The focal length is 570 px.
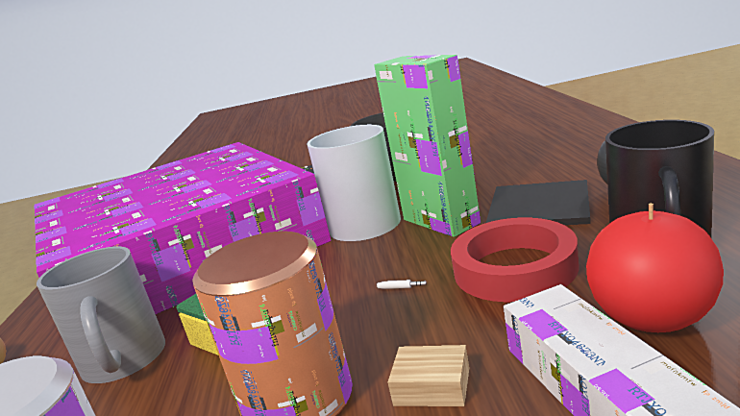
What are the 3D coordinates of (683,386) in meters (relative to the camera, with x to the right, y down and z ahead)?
(0.153, 0.087, 0.271)

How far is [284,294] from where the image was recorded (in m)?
0.314

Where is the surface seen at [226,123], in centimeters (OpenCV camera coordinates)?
(-35.2, -20.7, 140.9)

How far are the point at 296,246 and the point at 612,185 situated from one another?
10.55 inches

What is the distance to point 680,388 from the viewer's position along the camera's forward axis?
0.886 ft

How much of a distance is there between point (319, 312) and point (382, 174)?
0.904 feet

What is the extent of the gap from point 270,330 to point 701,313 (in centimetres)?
25.8

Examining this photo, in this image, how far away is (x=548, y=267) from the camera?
425 millimetres

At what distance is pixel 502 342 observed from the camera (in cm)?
39.2

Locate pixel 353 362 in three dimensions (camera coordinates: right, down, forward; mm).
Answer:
(-12, 111, 406)

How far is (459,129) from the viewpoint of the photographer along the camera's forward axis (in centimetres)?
53.7

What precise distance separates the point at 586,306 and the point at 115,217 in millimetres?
456

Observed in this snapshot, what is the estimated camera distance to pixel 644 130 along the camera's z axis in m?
0.475

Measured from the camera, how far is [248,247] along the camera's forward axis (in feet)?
1.159

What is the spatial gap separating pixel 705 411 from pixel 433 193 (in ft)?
1.111

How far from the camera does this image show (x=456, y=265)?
0.462 meters

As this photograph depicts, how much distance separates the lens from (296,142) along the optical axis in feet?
3.522
